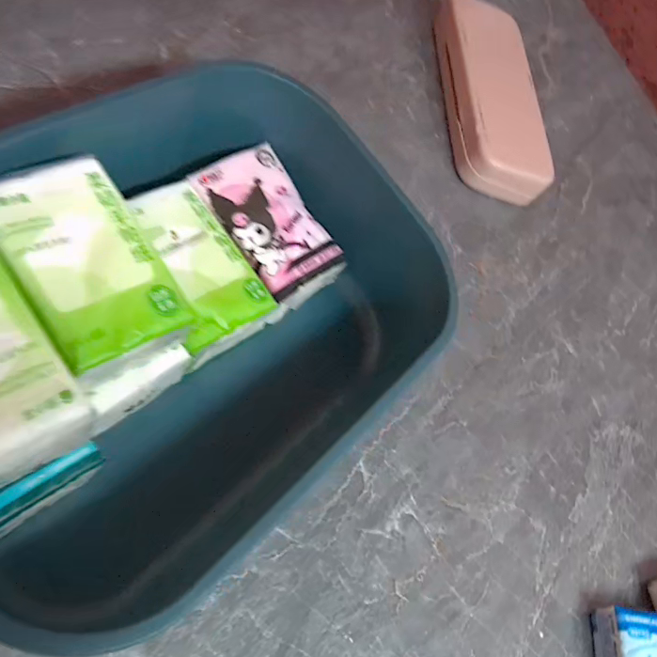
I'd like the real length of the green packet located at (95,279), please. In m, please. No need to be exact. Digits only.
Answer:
0.08
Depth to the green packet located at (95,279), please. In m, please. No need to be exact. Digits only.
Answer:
0.23
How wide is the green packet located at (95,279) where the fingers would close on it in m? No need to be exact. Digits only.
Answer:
0.05
